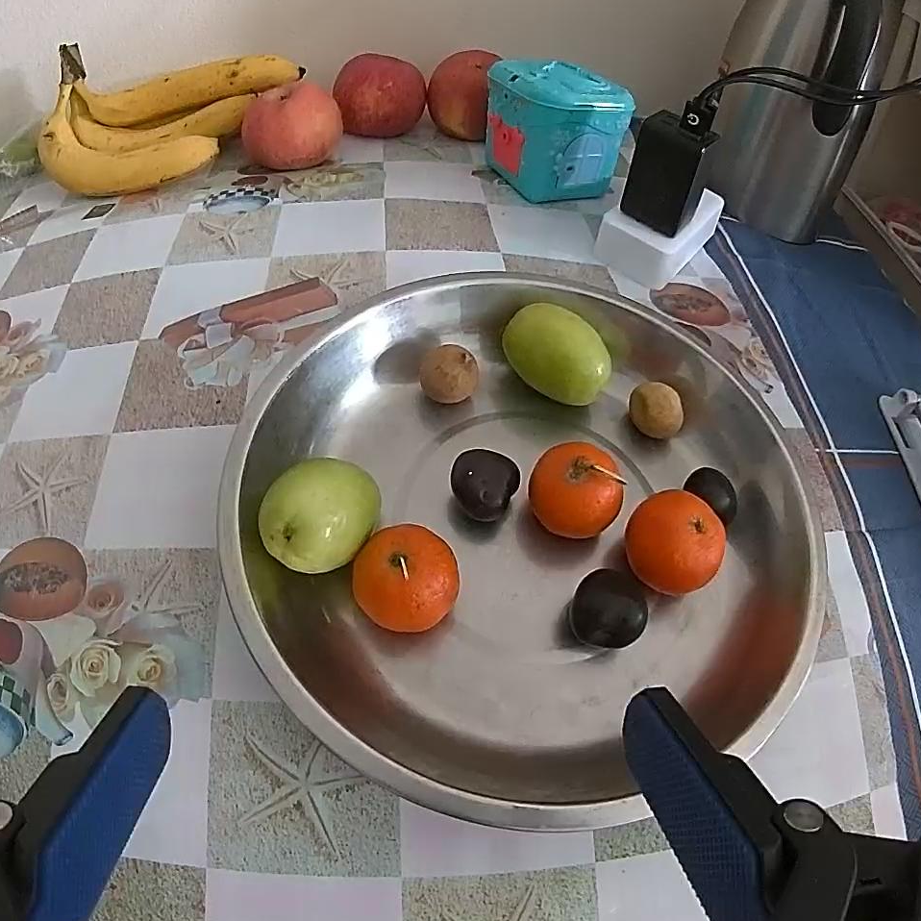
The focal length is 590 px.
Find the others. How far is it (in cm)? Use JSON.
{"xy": [576, 490], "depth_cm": 20.4}
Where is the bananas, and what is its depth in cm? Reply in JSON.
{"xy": [146, 130], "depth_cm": 37.0}
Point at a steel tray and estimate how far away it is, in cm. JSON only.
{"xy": [795, 639], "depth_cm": 17.3}
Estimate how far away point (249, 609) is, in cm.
18.0
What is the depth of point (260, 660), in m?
0.173
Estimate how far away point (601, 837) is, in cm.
17.3
